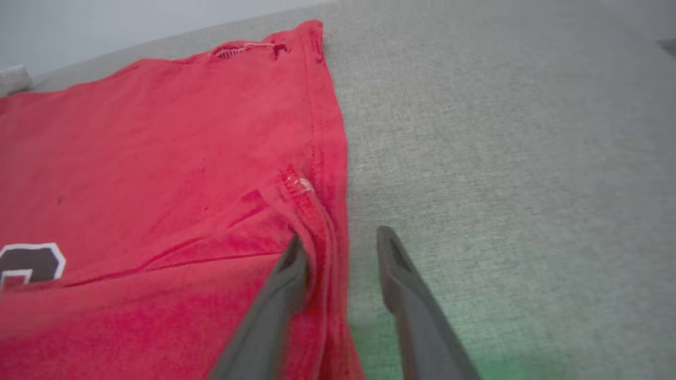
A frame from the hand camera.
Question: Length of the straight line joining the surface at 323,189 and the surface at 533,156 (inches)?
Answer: roughly 4.3 inches

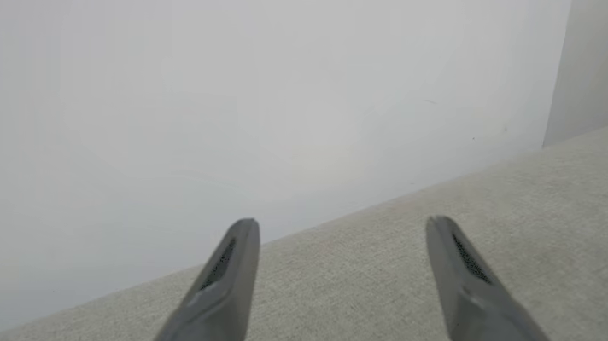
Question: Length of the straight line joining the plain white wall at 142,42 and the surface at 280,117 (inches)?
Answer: roughly 5.6 inches

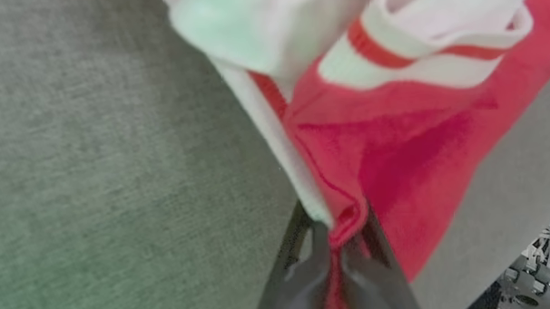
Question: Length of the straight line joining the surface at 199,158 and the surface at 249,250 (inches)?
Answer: roughly 1.2 inches

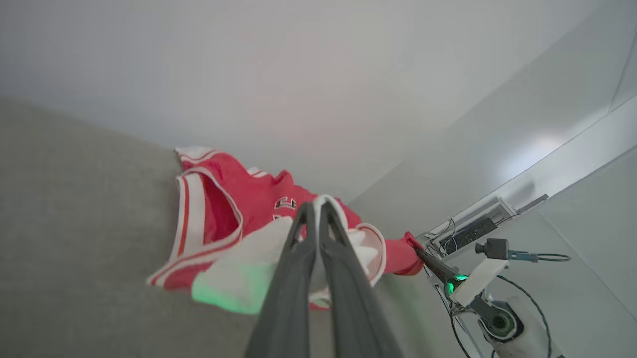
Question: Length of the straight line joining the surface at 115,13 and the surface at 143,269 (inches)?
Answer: roughly 12.5 inches

